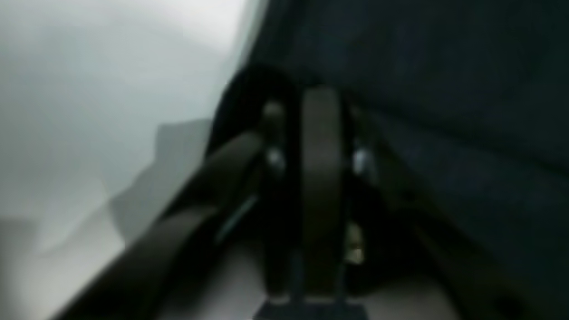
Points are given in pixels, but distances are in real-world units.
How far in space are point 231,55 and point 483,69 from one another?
0.277 feet

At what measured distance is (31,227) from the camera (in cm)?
15.1

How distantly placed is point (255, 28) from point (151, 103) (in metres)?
0.04

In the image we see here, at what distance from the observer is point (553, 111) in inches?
6.51

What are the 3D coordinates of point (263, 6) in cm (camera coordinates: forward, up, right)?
(15.9, 5.0, -0.7)

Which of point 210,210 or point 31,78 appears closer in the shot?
point 210,210

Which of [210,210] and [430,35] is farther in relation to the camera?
[430,35]

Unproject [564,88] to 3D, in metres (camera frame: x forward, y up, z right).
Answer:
(0.166, 0.025, 0.098)

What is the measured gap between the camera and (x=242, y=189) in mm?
87

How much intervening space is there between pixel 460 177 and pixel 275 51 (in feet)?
0.24

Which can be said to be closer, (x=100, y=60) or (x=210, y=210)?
(x=210, y=210)

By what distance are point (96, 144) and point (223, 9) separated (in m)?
0.06

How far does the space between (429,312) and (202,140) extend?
100mm

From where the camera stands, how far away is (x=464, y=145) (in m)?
0.16

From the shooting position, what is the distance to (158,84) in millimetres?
155

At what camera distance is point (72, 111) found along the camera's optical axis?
15.3 centimetres

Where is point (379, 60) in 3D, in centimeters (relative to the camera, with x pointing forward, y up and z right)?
(15.7, 3.3, 3.1)

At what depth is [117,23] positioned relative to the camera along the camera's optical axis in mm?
155

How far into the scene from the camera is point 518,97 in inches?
6.45

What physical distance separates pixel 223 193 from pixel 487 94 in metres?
0.11

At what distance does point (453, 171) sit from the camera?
16.1cm
